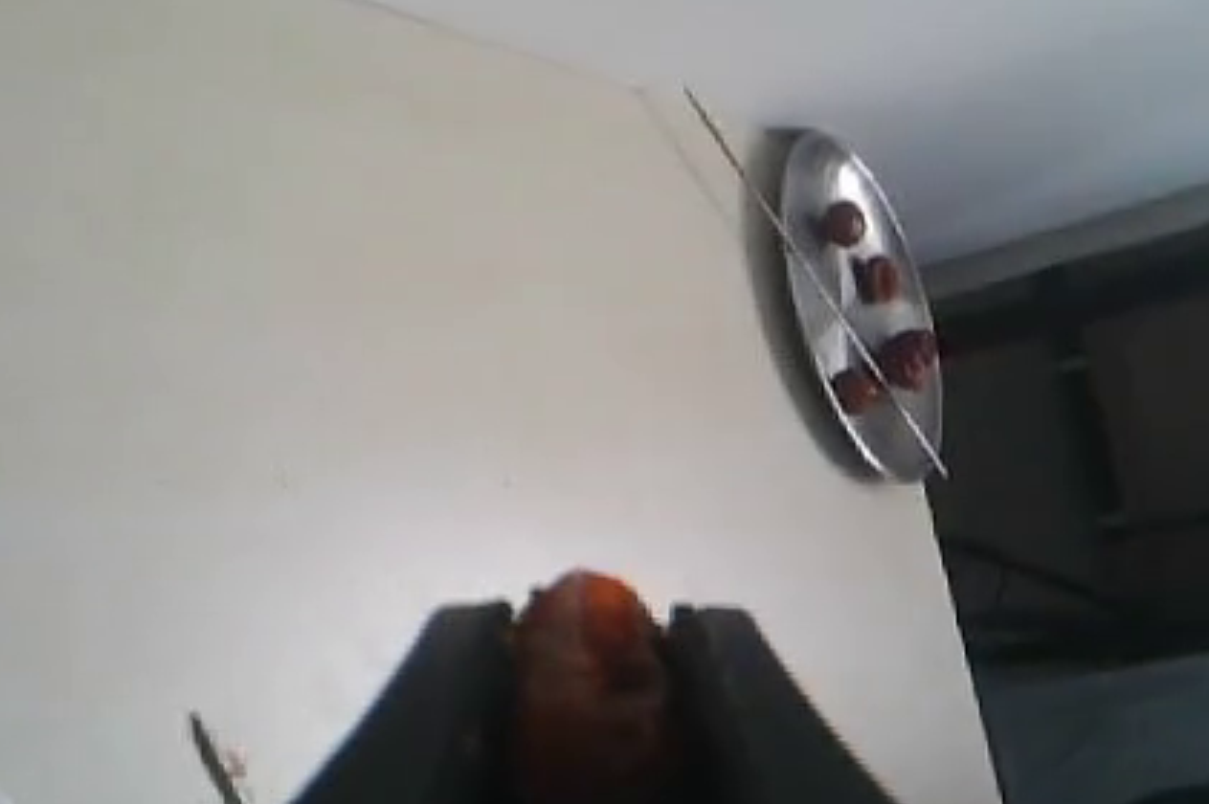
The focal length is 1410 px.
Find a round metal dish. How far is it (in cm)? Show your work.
Position in the image: (825, 173)
Edge pixels: (817, 133), (903, 478)
Size in pixels = √((903 − 817)² + (478 − 133)²) = 356 px
Real size ≈ 20.1 cm
Distance from the camera = focal length × real size / size in pixels = 1410 × 20.1 / 356 = 79.6 cm
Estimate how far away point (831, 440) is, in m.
0.750
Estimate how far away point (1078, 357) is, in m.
3.395
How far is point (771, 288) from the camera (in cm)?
73.7
